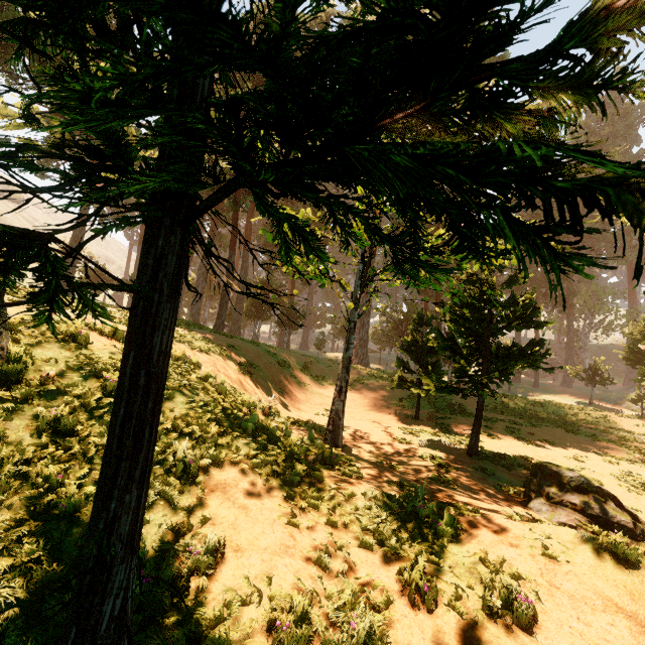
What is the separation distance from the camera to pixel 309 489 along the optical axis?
6766 mm

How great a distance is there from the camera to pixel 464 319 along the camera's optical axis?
12.9m

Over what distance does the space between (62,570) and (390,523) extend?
492 cm

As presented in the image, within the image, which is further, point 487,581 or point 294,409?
point 294,409

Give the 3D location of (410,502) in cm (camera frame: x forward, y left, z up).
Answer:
(669, -183, -373)

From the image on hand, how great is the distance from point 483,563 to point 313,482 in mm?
3359

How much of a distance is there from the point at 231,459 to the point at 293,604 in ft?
10.3

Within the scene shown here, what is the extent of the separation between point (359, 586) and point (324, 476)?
292cm

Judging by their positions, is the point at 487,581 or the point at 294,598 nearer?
the point at 294,598

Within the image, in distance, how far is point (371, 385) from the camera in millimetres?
25328

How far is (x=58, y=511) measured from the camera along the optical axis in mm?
4496

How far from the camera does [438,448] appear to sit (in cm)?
1302

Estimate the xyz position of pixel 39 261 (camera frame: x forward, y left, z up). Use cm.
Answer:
(213, 187, 40)

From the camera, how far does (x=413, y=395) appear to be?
2433 centimetres

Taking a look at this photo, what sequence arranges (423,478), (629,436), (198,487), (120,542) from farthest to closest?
(629,436)
(423,478)
(198,487)
(120,542)

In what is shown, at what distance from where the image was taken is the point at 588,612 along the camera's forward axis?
4.52 metres

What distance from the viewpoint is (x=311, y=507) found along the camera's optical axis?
6172 mm

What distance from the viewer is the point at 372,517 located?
20.5 ft

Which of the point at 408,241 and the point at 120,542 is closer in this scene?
the point at 408,241

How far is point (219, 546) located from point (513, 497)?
8.56 metres

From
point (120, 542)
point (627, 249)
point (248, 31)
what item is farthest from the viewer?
point (627, 249)

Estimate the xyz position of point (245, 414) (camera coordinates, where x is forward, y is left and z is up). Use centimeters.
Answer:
(983, 235, -281)

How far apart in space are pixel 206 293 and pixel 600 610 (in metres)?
50.3
